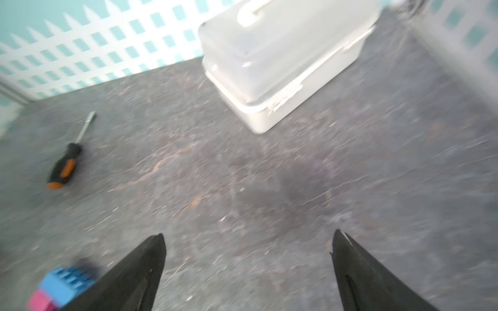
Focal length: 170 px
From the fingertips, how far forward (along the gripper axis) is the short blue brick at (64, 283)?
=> 7.1 cm
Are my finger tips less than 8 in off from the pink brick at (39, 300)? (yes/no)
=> no
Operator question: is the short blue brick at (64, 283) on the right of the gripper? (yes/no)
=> no
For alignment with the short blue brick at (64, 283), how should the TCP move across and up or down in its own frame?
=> left: 24.5 cm and down: 16.7 cm
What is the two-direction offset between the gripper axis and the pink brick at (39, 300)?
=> left: 27.8 cm and down: 18.5 cm
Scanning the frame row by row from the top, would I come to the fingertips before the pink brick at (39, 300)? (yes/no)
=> yes
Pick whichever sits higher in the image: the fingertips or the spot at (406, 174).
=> the spot at (406, 174)
